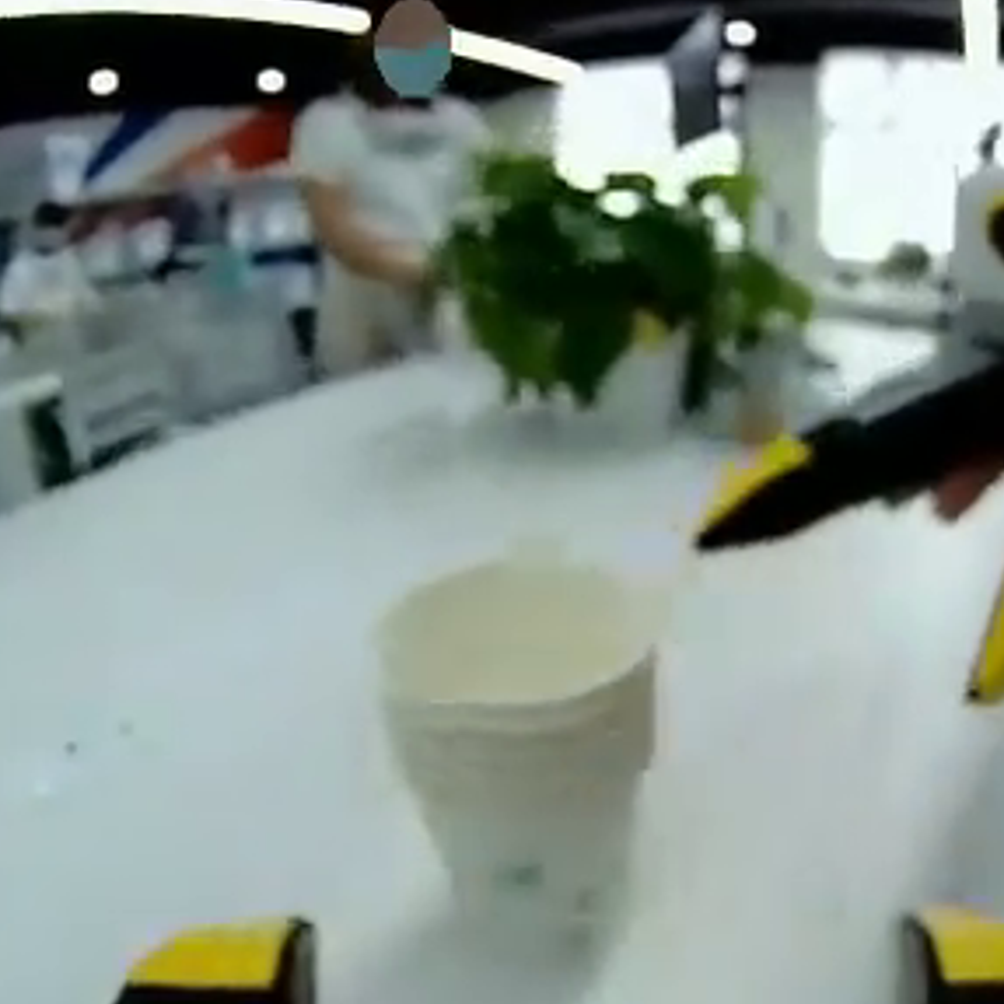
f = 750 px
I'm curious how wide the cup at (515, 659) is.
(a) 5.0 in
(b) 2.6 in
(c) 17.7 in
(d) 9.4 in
b
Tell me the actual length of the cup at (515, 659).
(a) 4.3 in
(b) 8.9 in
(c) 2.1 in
a
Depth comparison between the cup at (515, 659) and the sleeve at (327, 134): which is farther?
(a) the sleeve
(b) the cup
a
